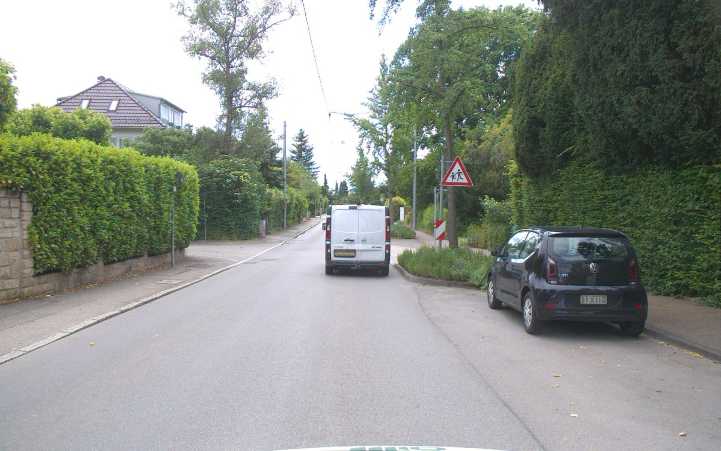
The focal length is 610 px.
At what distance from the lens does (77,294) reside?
39.8 ft

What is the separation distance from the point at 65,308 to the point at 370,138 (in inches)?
1314

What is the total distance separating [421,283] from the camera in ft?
49.9

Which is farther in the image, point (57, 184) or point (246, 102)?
point (246, 102)

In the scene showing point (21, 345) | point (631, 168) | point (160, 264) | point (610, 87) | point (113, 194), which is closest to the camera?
point (21, 345)

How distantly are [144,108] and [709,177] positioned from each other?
41.9 metres

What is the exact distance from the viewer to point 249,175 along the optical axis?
34761mm

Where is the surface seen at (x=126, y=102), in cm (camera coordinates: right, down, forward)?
(-1787, -847, 4516)

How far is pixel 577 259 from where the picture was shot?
8.31 meters

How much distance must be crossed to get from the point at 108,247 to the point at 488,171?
27.6 meters

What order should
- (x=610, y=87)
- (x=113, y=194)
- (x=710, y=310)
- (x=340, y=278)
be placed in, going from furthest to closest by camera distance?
(x=340, y=278) > (x=113, y=194) > (x=610, y=87) > (x=710, y=310)

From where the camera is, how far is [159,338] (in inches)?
323

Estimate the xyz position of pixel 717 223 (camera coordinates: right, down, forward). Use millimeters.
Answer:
(5804, 27, 10035)

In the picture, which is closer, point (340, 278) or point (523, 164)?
point (340, 278)

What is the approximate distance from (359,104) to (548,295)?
36.0 metres

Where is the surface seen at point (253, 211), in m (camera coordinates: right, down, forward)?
(-6.83, -0.63, 36.67)

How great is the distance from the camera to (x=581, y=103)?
1305 centimetres

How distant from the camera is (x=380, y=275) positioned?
56.8ft

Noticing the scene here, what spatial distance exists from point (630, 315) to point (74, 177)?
34.5 feet

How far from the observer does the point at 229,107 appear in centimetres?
3696

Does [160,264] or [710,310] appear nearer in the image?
[710,310]

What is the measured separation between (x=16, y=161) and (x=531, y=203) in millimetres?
14762

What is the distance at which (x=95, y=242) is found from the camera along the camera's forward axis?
43.9ft
